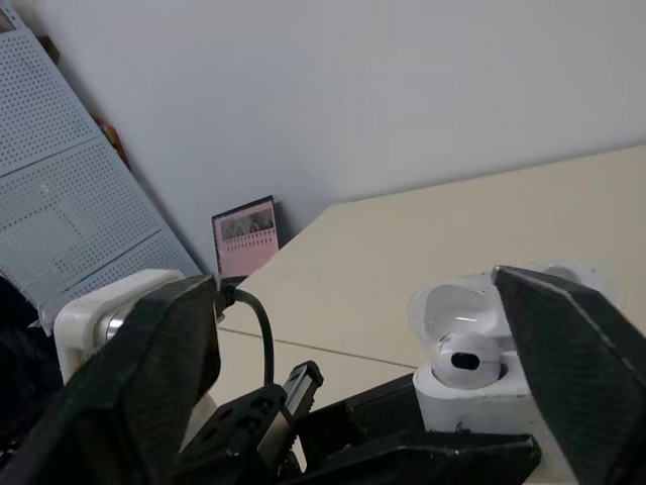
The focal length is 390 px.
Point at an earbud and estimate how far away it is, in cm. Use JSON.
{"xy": [465, 359], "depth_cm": 10.9}
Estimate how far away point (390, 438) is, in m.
0.108
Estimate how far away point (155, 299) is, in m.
0.078
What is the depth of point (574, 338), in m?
0.071
